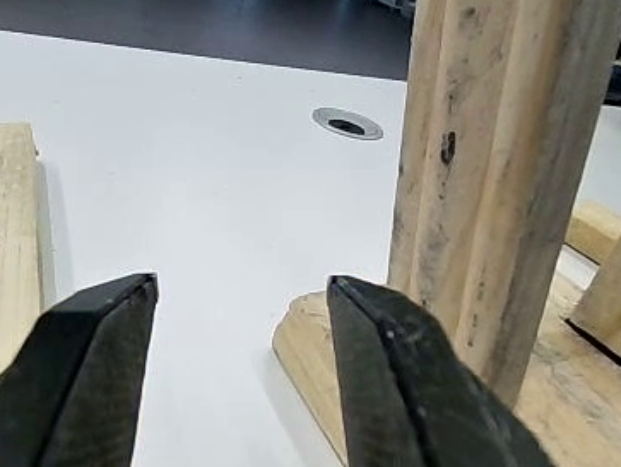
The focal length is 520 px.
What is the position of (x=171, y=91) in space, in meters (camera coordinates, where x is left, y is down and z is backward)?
(0.101, -0.103, -0.376)

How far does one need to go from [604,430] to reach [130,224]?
0.194 metres

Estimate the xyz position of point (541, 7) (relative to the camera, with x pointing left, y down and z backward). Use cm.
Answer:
(-4.0, -4.0, -9.9)

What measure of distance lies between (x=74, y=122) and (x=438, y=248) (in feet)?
0.805

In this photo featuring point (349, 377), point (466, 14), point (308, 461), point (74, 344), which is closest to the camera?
point (74, 344)

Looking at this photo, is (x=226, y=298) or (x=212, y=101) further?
(x=212, y=101)

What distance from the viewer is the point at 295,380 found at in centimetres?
17.8

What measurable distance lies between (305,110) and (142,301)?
1.165ft

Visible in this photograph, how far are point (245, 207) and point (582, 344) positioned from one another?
0.160 meters

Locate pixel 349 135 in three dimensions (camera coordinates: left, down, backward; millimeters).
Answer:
(-29, -74, -404)

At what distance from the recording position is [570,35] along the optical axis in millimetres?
100

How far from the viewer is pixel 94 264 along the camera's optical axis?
20.0 cm

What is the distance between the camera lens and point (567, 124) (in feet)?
0.354

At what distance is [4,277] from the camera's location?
0.496ft

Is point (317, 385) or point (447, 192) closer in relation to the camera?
point (447, 192)

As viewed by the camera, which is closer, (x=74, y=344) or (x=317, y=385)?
(x=74, y=344)

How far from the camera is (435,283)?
13.2cm

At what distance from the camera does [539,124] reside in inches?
4.19

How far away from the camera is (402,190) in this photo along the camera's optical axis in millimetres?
139

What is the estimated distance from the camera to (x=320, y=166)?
0.340 metres

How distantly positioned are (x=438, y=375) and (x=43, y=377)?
0.049 meters

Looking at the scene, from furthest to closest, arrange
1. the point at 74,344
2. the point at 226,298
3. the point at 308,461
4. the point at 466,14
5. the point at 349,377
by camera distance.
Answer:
the point at 226,298
the point at 308,461
the point at 466,14
the point at 349,377
the point at 74,344

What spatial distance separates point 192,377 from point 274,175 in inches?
6.49
